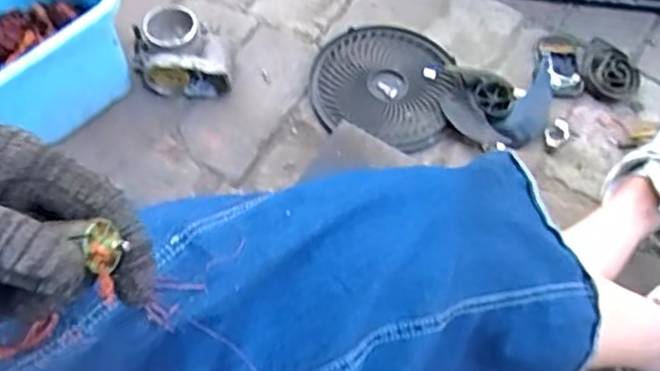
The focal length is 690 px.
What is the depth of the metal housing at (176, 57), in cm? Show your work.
Edge pixels: (133, 57), (230, 57)
Physical size ≈ 12.7 cm
Size in the image = 230 − 133 = 97 px
Distance = focal length × physical size / size in the image = 690 × 12.7 / 97 = 90.3 cm
